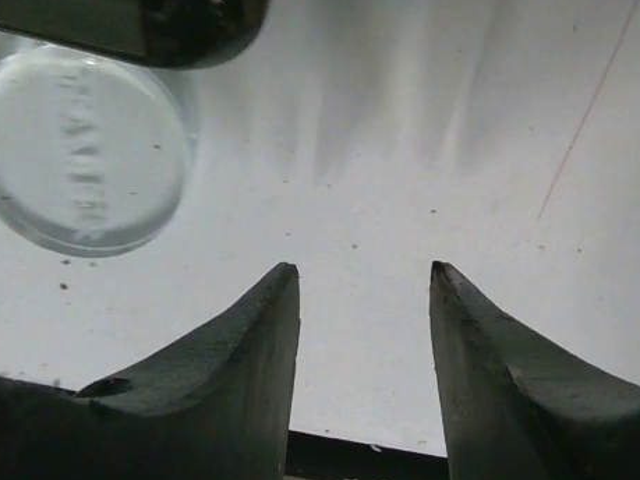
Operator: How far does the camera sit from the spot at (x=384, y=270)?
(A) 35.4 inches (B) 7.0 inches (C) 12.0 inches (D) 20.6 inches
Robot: (B) 7.0 inches
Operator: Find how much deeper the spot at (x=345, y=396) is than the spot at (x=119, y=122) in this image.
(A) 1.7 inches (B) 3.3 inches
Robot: (A) 1.7 inches
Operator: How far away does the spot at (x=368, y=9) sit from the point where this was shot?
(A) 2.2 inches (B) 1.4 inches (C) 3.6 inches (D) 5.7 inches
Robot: (D) 5.7 inches
